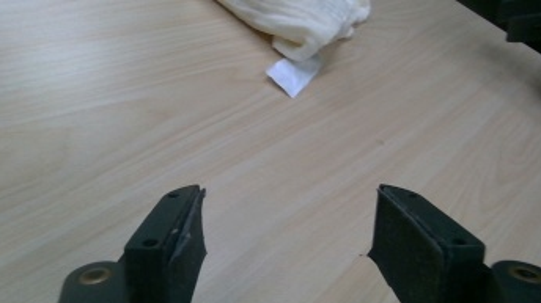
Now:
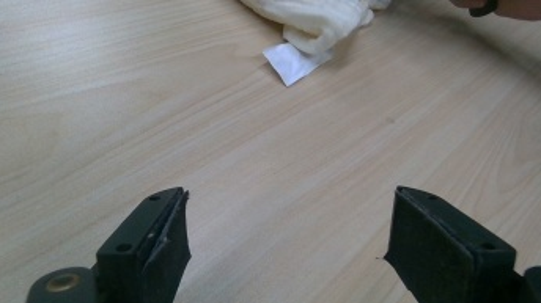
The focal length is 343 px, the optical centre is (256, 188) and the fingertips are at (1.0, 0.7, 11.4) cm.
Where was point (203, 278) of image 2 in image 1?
[204, 287]
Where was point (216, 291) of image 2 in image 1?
[217, 299]
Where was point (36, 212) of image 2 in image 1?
[47, 221]
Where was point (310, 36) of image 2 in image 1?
[296, 45]
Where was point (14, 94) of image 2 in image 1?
[26, 110]
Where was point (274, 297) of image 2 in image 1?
out of view
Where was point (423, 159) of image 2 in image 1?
[411, 178]
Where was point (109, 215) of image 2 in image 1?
[116, 225]
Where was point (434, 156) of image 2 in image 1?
[421, 176]
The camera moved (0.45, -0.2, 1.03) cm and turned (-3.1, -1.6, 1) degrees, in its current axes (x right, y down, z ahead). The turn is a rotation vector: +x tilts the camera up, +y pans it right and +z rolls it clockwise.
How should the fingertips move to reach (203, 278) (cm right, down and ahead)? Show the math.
In image 1: (204, 287)
Lens distortion: small
With the camera's turn undone = (204, 287) rotated by (3.1, 1.6, -1) degrees = (216, 268)
Disparity in x = 216 − 203 = 13 px
Pixels from centre = 216 − 256 = -40 px
Depth = (focal length × move right − pixels from centre × move ahead) / disparity = (343 × 0.45 − (-40) × 1.03) / 13 = (154.35 − (-41.2)) / 13 = 195.55 / 13 = 15.0 cm
Right of the camera = (x − centre x) × depth / focal length = (203 − 256) × 15.0 / 343 = -2.3 cm
Down from the camera = (y − centre y) × depth / focal length = (278 − 188) × 15.0 / 343 = 3.9 cm
Offset = (right, down, depth) − fingertips = (-2.3, 3.9, 15.0) − (1.0, 0.7, 11.4) = (-3.3, 3.2, 3.6) cm
Between the fingers? no
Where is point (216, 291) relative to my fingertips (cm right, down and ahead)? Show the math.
In image 1: (217, 299)
Lens distortion: small
With the camera's turn undone = (217, 299) rotated by (3.1, 1.6, -1) degrees = (229, 279)
Disparity in x = 229 − 216 = 13 px
Pixels from centre = 229 − 256 = -27 px
Depth = (focal length × move right − pixels from centre × move ahead) / disparity = (343 × 0.45 − (-27) × 1.03) / 13 = (154.35 − (-27.81)) / 13 = 182.16 / 13 = 14.0 cm
Right of the camera = (x − centre x) × depth / focal length = (216 − 256) × 14.0 / 343 = -1.6 cm
Down from the camera = (y − centre y) × depth / focal length = (291 − 188) × 14.0 / 343 = 4.2 cm
Offset = (right, down, depth) − fingertips = (-1.6, 4.2, 14.0) − (1.0, 0.7, 11.4) = (-2.6, 3.5, 2.6) cm
Between the fingers? no
